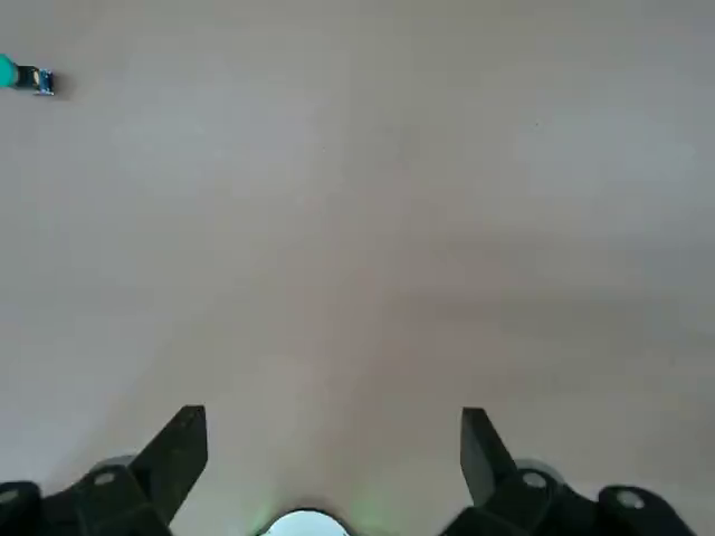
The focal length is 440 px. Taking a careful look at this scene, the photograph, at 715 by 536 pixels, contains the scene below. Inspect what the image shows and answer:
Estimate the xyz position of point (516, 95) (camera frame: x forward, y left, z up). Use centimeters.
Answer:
(59.1, -21.6, 24.5)

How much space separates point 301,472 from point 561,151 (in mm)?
638

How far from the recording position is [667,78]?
584 mm

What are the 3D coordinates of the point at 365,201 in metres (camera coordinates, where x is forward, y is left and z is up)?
(0.623, -0.009, 0.104)

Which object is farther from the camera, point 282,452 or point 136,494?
point 282,452

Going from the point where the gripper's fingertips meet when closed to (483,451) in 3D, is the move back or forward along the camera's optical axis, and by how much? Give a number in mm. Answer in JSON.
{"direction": "back", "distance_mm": 45}

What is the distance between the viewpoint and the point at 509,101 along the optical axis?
592 mm

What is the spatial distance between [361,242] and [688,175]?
0.47 meters

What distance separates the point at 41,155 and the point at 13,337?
288 millimetres

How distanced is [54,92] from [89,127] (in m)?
0.06

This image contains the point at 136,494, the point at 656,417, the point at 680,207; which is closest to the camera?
the point at 136,494

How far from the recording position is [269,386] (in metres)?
0.68

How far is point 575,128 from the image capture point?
599mm

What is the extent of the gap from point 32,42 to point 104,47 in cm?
9.5

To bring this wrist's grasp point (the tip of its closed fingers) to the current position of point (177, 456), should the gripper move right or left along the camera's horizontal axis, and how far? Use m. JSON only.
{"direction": "left", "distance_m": 0.041}

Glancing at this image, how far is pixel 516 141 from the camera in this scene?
0.60 m

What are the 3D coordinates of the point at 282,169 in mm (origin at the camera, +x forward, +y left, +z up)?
(615, 110, 149)

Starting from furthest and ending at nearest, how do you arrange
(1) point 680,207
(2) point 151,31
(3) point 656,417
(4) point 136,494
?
(3) point 656,417
(1) point 680,207
(2) point 151,31
(4) point 136,494

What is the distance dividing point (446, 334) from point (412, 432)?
0.567 ft

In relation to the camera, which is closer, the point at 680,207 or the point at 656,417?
the point at 680,207

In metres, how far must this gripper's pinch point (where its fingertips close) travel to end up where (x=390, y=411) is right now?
0.56

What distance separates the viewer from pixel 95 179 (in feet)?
2.03

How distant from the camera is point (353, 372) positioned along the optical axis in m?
0.68

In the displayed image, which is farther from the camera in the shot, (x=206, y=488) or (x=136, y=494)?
(x=206, y=488)

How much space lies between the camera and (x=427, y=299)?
0.65 metres

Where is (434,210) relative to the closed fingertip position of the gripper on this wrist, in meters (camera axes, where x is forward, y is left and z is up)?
(0.468, -0.115, 0.142)

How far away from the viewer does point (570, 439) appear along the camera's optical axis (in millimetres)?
696
